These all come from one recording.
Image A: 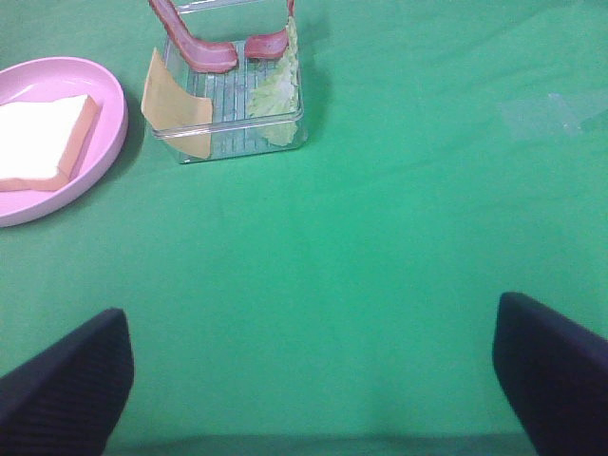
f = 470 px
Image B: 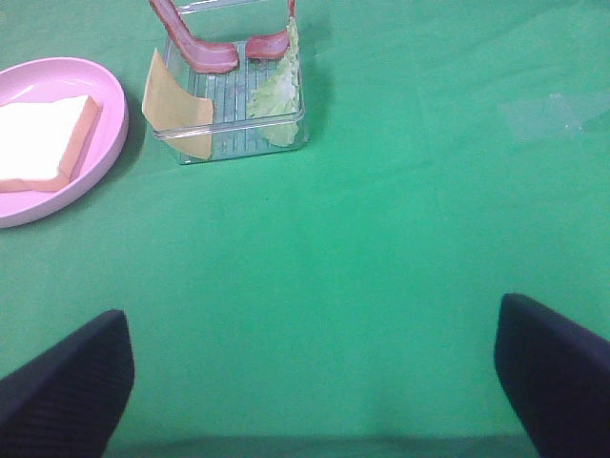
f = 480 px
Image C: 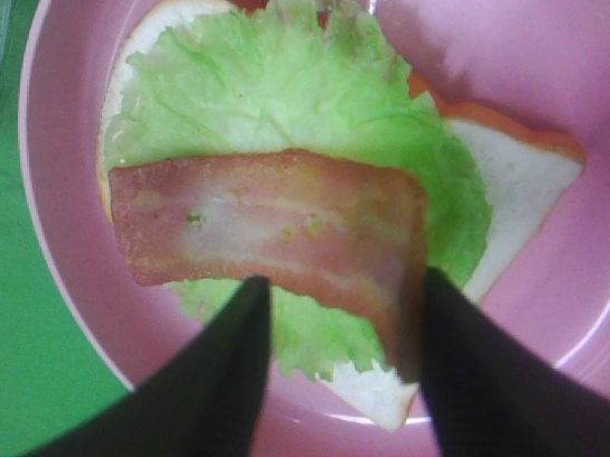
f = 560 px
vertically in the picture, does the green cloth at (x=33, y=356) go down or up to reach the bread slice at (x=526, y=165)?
Up
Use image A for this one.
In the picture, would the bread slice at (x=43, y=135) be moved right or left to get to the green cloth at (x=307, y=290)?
Right
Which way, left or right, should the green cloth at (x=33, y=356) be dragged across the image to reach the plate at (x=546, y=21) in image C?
Right
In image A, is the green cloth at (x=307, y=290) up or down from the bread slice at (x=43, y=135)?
Down
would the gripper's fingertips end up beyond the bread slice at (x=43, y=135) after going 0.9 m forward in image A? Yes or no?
Yes
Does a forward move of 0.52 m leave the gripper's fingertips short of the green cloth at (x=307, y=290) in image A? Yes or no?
No
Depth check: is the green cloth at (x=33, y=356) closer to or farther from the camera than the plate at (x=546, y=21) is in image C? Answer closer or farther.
Farther
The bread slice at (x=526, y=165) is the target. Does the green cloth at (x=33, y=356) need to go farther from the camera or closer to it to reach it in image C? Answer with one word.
Closer
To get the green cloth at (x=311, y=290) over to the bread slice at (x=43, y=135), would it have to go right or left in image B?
Left
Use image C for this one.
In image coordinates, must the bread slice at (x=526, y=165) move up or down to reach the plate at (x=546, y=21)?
Up
